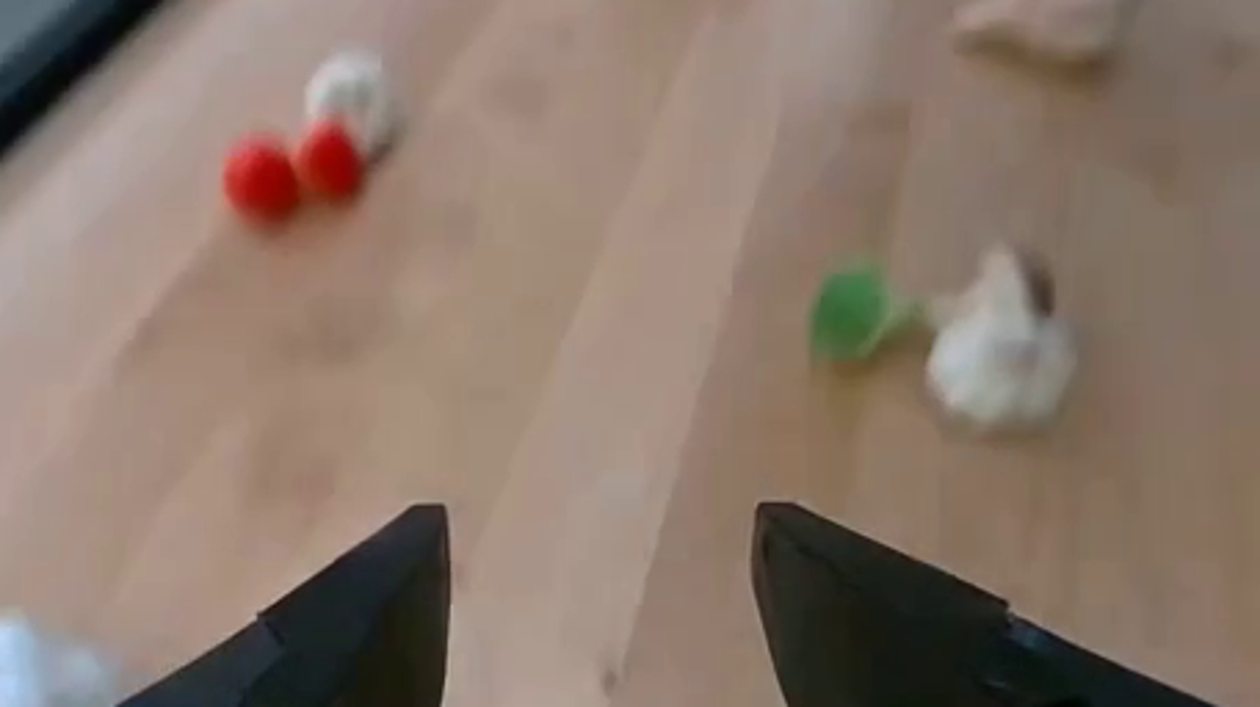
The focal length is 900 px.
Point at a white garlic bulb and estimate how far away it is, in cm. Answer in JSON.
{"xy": [349, 95], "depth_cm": 34.6}
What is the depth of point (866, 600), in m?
0.079
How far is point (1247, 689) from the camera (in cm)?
21.2
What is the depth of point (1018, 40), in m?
0.362
